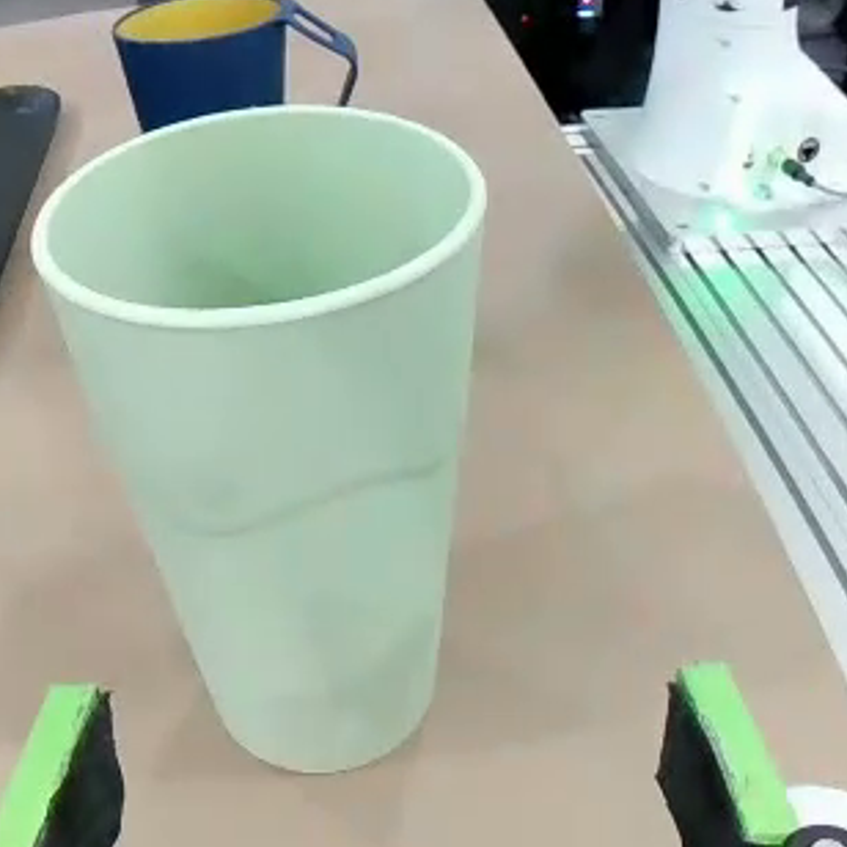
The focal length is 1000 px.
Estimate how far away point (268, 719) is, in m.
0.242
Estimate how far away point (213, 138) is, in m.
0.214
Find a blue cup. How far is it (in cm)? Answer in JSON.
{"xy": [204, 56], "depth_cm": 39.0}
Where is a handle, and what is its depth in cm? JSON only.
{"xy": [301, 20], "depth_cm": 42.5}
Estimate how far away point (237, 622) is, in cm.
21.0
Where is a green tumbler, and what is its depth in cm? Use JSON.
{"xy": [259, 270], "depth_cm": 23.4}
